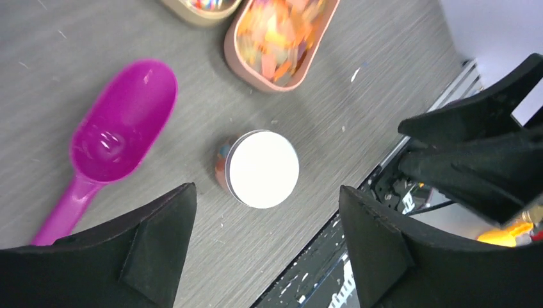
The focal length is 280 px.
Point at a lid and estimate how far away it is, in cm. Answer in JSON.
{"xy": [262, 171], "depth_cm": 29.0}
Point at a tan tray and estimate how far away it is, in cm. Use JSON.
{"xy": [238, 65], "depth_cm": 31.0}
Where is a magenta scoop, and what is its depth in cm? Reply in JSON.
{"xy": [123, 123], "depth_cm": 26.7}
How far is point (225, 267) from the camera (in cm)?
35.0
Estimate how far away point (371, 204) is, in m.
0.11
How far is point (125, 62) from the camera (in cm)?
28.3
